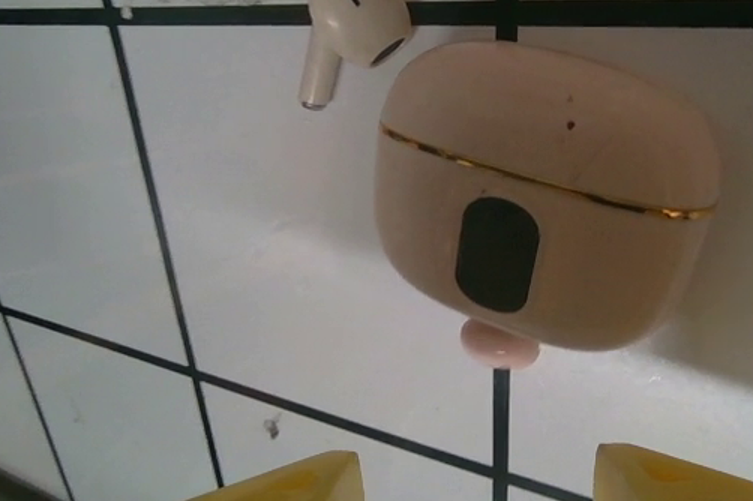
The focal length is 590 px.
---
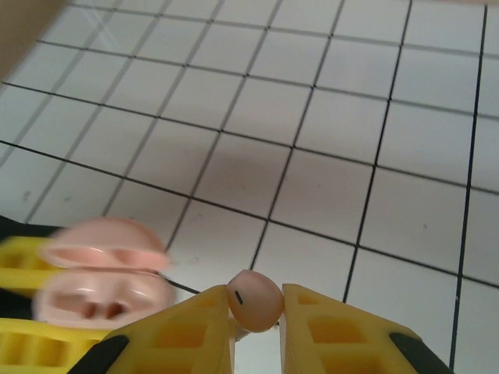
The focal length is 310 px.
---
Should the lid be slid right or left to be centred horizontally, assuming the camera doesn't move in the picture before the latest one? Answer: left
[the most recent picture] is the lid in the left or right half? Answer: left
